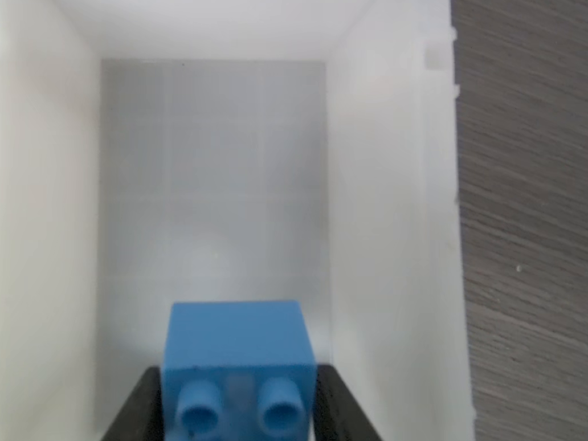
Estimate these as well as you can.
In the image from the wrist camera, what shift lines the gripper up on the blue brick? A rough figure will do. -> left: 0cm and up: 2cm
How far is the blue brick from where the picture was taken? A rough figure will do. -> 8cm
